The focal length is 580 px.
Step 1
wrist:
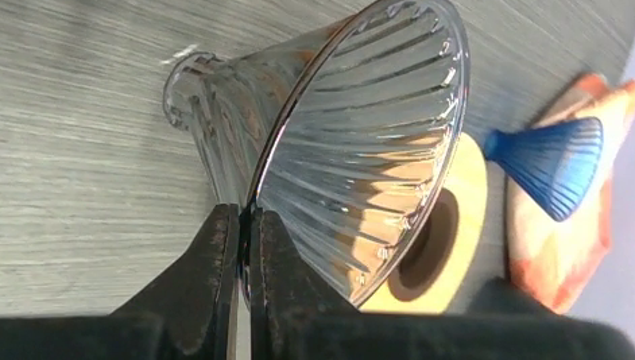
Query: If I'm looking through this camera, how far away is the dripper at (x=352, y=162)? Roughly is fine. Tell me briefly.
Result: Its depth is about 0.21 m.
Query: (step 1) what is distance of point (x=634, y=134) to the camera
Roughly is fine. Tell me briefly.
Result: I'd say 0.83 m.
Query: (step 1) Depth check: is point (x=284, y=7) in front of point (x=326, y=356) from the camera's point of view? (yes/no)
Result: No.
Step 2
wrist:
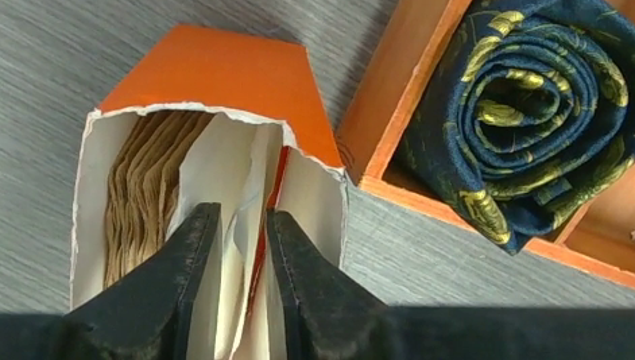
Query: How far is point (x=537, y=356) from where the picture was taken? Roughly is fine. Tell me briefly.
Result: It's 0.04 m away.
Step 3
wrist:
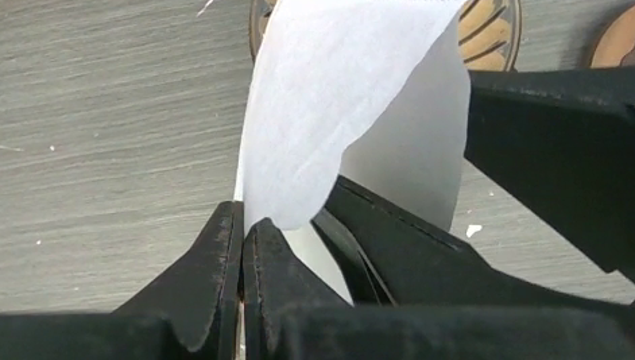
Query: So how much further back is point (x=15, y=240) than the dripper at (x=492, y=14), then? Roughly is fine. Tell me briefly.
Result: Roughly 0.18 m farther from the camera.
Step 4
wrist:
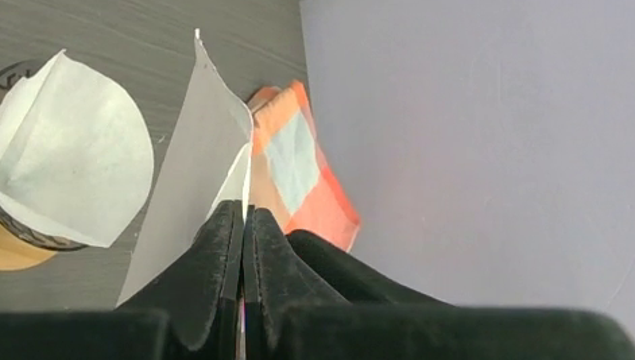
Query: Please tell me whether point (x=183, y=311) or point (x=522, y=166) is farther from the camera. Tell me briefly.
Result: Point (x=522, y=166) is deeper.
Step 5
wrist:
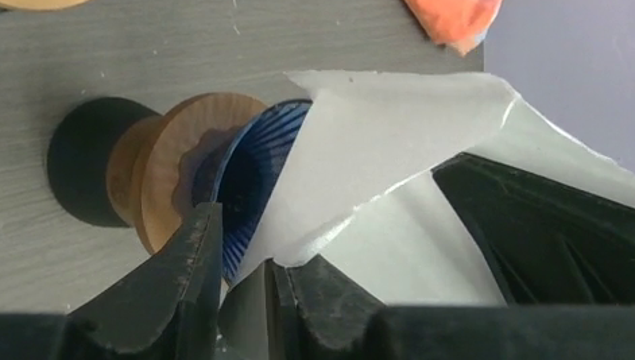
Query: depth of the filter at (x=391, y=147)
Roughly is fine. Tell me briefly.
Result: Around 0.15 m.
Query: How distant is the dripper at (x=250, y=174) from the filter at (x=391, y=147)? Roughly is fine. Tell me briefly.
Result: ~0.12 m
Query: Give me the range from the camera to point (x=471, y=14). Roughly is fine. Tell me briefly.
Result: 0.63 m.
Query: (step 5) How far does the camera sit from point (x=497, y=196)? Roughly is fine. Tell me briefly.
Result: It's 0.17 m away.
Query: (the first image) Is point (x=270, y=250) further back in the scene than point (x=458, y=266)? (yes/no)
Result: No.
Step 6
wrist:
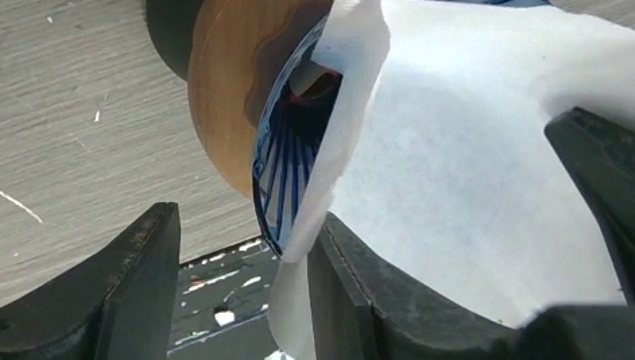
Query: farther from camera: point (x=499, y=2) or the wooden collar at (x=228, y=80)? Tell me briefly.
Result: That's the wooden collar at (x=228, y=80).
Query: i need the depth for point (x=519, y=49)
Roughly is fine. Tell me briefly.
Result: 0.14 m from the camera.
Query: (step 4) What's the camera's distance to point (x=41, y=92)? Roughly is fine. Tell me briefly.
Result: Around 0.28 m.
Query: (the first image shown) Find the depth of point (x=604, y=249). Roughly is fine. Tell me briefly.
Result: The depth is 0.79 m.
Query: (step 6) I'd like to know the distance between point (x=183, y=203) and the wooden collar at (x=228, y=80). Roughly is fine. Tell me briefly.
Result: My estimate is 0.19 m.
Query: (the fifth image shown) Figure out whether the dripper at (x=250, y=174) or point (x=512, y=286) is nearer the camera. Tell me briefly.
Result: Closer: point (x=512, y=286)
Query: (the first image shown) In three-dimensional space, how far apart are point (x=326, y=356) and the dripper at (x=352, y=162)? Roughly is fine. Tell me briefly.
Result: I'd say 0.17 m.
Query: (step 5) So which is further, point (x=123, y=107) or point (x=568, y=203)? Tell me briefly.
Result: The farther one is point (x=123, y=107).
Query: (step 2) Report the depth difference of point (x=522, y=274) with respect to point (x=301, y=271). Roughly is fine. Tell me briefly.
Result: My estimate is 0.20 m.
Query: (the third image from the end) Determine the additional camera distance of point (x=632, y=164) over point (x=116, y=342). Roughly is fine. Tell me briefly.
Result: It's 0.71 m farther away.
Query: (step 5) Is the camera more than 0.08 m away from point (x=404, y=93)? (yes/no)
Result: Yes.
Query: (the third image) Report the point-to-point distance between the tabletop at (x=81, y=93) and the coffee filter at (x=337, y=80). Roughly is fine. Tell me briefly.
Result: Approximately 0.34 m.
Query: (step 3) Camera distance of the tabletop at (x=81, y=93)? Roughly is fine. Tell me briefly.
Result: 0.41 m or so.
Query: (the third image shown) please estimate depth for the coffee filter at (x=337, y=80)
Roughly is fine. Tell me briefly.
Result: 0.13 m or so.
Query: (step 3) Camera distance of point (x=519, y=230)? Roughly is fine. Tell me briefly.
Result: Point (x=519, y=230) sits about 0.41 m away.
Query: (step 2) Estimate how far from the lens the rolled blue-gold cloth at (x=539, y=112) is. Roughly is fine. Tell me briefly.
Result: 0.22 m, roughly.
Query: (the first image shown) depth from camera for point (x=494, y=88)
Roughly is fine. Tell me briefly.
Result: Around 0.54 m.
